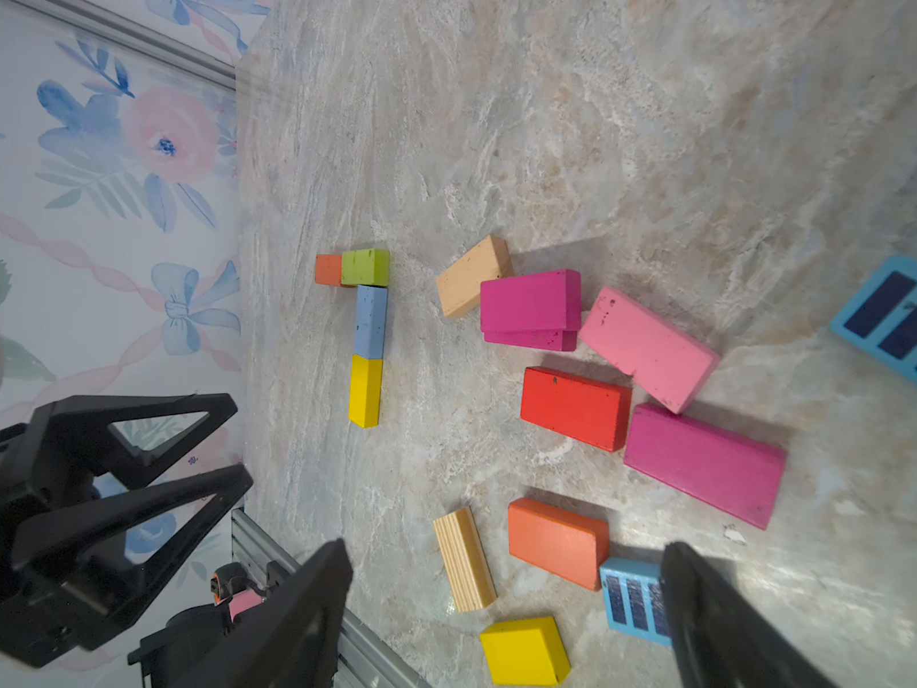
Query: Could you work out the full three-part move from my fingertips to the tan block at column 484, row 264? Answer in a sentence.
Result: It needs 2.0 centimeters to the left, 1.9 centimeters up and 18.4 centimeters forward.
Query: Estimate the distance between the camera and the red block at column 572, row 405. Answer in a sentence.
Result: I'd say 20.8 centimeters.
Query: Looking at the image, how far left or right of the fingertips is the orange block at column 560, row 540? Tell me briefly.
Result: Should be 2.6 centimeters to the right.
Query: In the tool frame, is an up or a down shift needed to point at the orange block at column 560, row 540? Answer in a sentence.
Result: To aim directly at the orange block at column 560, row 540, the end effector must shift, in its own frame, down.
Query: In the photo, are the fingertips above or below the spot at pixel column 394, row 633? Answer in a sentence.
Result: In the photo, the fingertips are above the spot at pixel column 394, row 633.
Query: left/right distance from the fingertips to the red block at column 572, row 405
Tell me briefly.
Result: From here, 3.1 centimeters to the right.
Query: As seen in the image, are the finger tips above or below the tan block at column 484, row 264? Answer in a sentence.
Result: In the image, the finger tips are below the tan block at column 484, row 264.
